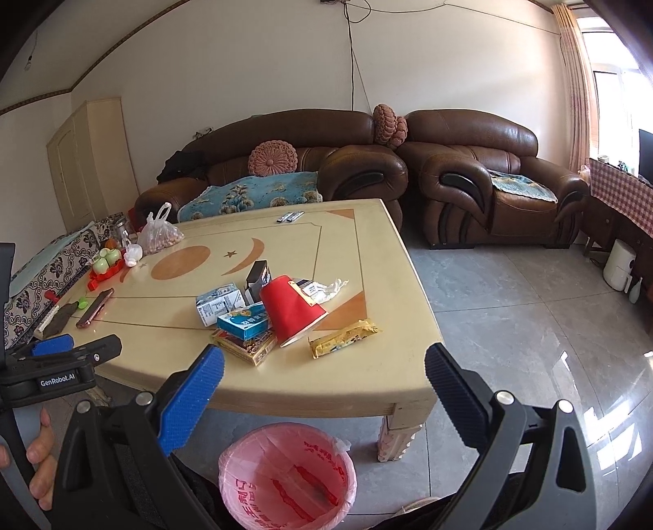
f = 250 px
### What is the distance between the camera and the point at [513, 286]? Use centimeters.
Depth: 106.8 centimeters.

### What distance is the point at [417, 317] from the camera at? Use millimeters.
Roughly 391 millimeters.

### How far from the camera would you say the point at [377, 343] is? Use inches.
It's about 14.1 inches away.

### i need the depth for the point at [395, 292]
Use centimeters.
The point at [395, 292] sits about 45.1 centimeters away.

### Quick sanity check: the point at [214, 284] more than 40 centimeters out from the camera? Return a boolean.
true

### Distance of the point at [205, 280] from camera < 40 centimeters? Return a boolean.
false

